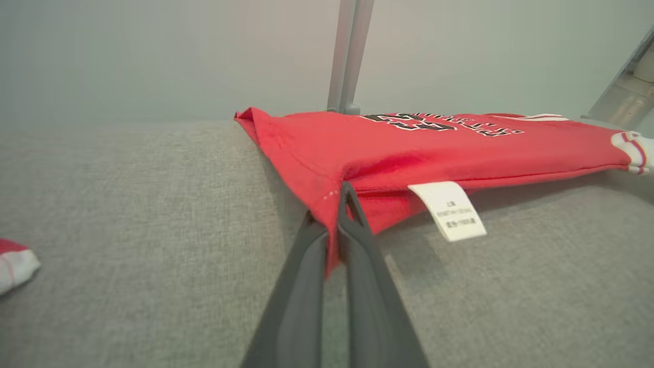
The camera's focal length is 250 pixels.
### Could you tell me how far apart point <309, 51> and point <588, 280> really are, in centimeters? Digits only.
47.4

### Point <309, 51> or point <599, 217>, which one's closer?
point <599, 217>

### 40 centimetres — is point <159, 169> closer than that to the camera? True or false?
True.

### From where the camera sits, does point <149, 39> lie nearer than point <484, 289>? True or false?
False.

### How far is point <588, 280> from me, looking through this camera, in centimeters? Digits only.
13.4

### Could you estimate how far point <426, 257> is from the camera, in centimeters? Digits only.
13.3

